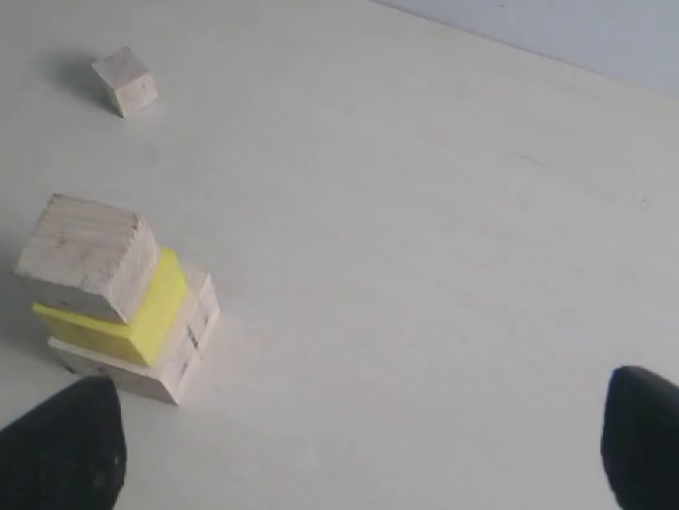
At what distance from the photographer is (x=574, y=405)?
0.49 m

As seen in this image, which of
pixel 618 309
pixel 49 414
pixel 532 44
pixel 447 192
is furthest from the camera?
pixel 532 44

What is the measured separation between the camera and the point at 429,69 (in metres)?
0.65

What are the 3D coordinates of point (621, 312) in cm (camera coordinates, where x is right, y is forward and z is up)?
(24.4, 53.0, -5.0)

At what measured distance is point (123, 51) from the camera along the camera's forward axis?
0.58 metres

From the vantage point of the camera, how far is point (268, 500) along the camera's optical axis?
446 millimetres

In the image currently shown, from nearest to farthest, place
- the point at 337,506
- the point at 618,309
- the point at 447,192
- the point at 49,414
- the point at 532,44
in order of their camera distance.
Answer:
the point at 49,414 → the point at 337,506 → the point at 618,309 → the point at 447,192 → the point at 532,44

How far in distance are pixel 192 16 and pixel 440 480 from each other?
52.2 centimetres

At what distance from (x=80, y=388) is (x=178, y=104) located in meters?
0.54

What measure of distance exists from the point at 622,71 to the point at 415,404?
427 mm

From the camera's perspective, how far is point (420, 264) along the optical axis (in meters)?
0.54

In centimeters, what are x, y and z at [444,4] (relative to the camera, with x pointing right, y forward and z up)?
(11.3, 65.8, 27.0)

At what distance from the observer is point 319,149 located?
59.1cm

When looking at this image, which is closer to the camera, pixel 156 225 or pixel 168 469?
pixel 168 469

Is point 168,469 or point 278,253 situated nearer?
point 168,469

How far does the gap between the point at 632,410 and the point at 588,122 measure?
0.58 m

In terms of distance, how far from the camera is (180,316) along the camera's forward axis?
16.61 inches

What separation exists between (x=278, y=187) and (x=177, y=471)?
0.836 ft

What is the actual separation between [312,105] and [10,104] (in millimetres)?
285

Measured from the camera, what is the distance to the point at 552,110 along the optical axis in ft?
2.07

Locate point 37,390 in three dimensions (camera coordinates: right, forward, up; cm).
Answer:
(-22.6, 47.3, -10.2)

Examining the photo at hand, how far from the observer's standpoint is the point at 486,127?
61.6 centimetres

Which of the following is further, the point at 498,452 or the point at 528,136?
the point at 528,136
